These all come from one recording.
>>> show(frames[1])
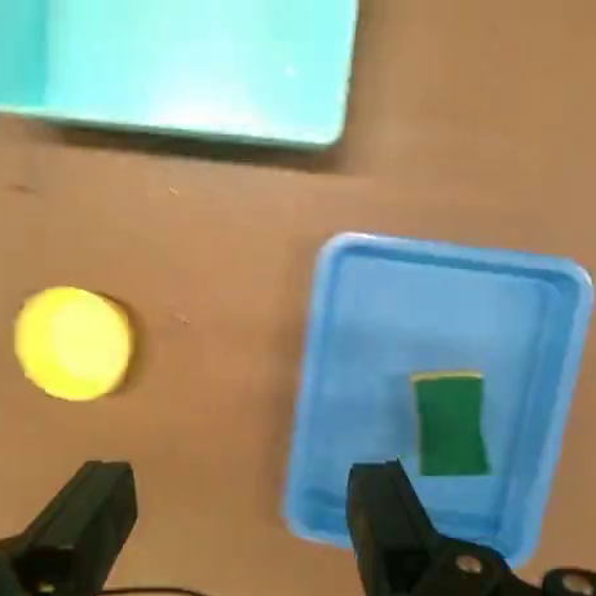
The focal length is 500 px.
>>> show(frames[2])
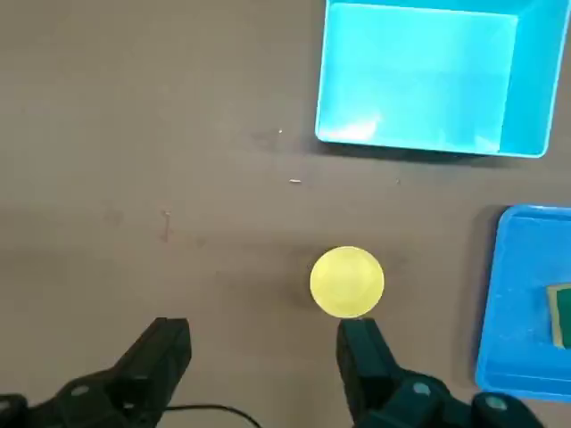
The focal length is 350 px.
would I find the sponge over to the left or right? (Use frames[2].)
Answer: Right
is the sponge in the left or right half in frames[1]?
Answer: Right
